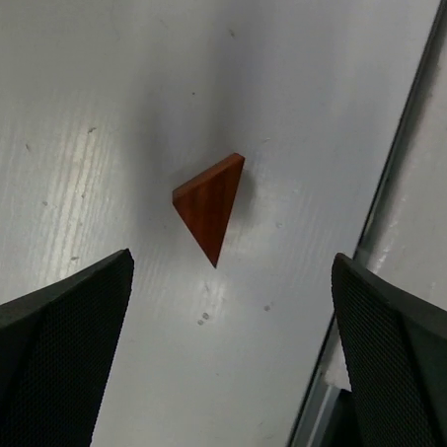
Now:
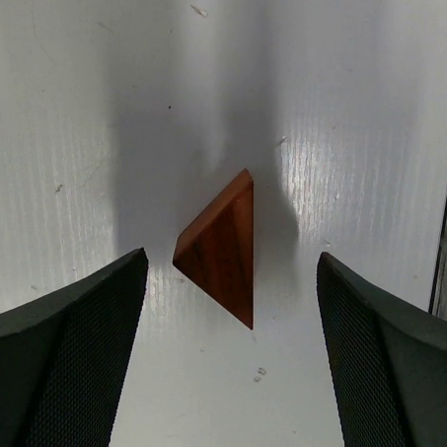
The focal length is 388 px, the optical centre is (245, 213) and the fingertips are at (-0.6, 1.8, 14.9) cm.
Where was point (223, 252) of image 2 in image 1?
[211, 204]
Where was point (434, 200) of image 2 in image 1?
[360, 212]
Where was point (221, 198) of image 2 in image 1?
[218, 166]
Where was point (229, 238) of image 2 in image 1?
[218, 195]
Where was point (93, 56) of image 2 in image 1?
[147, 40]
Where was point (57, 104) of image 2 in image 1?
[110, 67]
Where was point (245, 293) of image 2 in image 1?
[218, 239]
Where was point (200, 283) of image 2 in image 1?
[189, 224]
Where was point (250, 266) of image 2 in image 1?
[227, 219]
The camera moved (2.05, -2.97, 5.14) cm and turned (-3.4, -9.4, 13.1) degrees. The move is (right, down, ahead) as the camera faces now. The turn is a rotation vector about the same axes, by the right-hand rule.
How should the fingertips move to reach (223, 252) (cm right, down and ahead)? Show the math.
In image 1: (211, 204)
Lens distortion: small
With the camera's turn undone = (211, 204) rotated by (3.4, 9.4, -13.1) degrees = (270, 182)
Disparity in y = 182 − 252 = -70 px
Pixels from centre = 182 − 213 = -31 px
Depth = (focal length × move down − pixels from centre × move ahead) / disparity = (388 × (-2.97) − (-31) × 5.14) / (-70) = (-1152.36 − (-159.34)) / (-70) = -993.02 / (-70) = 14.2 cm
Right of the camera = (x − centre x) × depth / focal length = (223 − 245) × 14.2 / 388 = -0.8 cm
Down from the camera = (y − centre y) × depth / focal length = (252 − 213) × 14.2 / 388 = 1.4 cm
From the fingertips = (right, down, depth) − fingertips = (-0.8, 1.4, 14.2) − (-0.6, 1.8, 14.9) = (-0.2, -0.4, -0.7) cm
Between the fingers? yes
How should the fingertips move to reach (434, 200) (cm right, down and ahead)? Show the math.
In image 1: (360, 212)
Lens distortion: small
With the camera's turn undone = (360, 212) rotated by (3.4, 9.4, -13.1) degrees = (427, 153)
Disparity in y = 153 − 200 = -47 px
Pixels from centre = 153 − 213 = -60 px
Depth = (focal length × move down − pixels from centre × move ahead) / disparity = (388 × (-2.97) − (-60) × 5.14) / (-47) = (-1152.36 − (-308.4)) / (-47) = -843.96 / (-47) = 18.0 cm
Right of the camera = (x − centre x) × depth / focal length = (434 − 245) × 18.0 / 388 = 8.8 cm
Down from the camera = (y − centre y) × depth / focal length = (200 − 213) × 18.0 / 388 = -0.6 cm
From the fingertips = (right, down, depth) − fingertips = (8.8, -0.6, 18.0) − (-0.6, 1.8, 14.9) = (9.4, -2.4, 3.1) cm
Between the fingers? no
